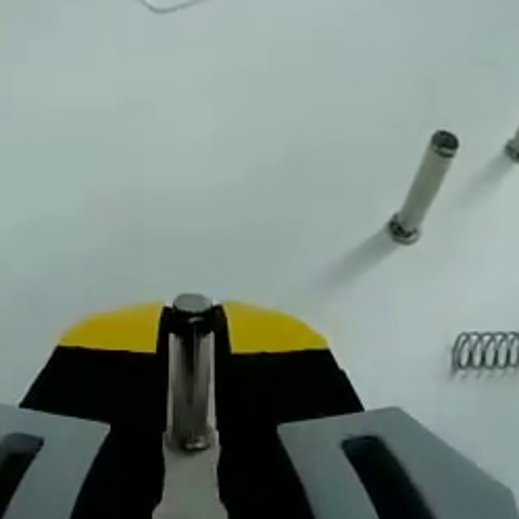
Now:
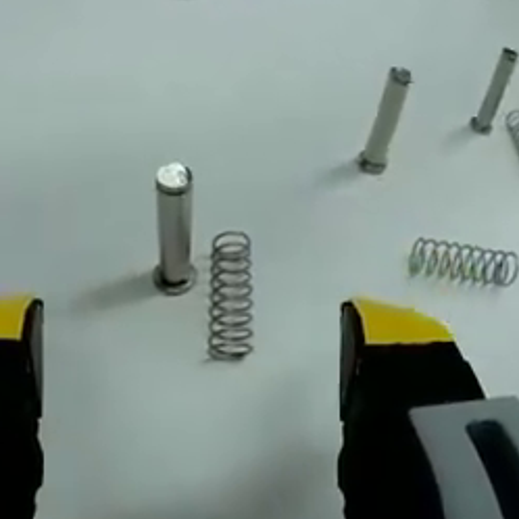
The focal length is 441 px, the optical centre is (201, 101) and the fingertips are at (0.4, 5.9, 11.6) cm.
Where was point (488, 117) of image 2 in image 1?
out of view
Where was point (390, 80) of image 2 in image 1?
[431, 149]
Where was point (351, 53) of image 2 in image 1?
[355, 57]
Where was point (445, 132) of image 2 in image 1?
[478, 168]
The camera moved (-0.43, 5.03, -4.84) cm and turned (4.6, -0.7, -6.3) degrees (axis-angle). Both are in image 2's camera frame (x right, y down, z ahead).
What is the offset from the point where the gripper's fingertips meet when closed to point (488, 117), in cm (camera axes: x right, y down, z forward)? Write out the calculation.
In image 1: out of view, so can't triangulate
Depth ≈ 24.5 cm
Right of the camera ≈ 18.9 cm
Down from the camera ≈ 1.0 cm
Offset = (right, down, depth) - fingertips = (18.9, 1.0, 24.5) - (0.4, 5.9, 11.6) = (18.5, -4.9, 12.9) cm
Between the fingers? no
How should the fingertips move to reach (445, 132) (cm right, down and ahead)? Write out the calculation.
In image 1: (478, 168)
Lens distortion: too large to triangulate
Depth ≈ 25.0 cm
Right of the camera ≈ 15.5 cm
Down from the camera ≈ 1.9 cm
Offset = (right, down, depth) - fingertips = (15.5, 1.9, 25.0) - (0.4, 5.9, 11.6) = (15.1, -4.0, 13.4) cm
Between the fingers? no
